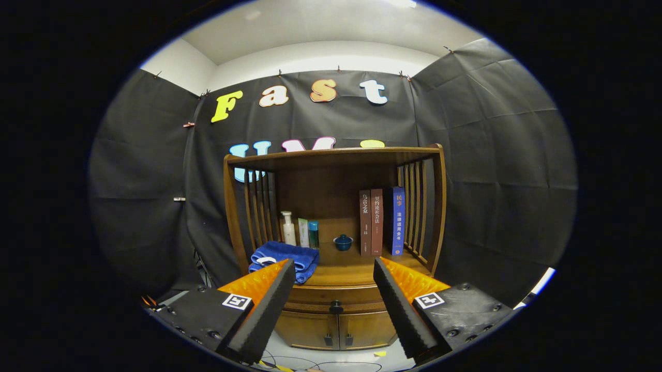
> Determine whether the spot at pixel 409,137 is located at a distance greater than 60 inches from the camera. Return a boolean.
False
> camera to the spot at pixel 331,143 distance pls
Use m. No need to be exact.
1.13 metres
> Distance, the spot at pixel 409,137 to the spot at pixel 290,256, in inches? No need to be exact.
48 inches
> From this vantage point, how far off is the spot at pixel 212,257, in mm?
1042 millimetres
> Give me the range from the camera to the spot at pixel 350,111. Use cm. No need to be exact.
115 centimetres
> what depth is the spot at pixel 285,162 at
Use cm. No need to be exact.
48 centimetres
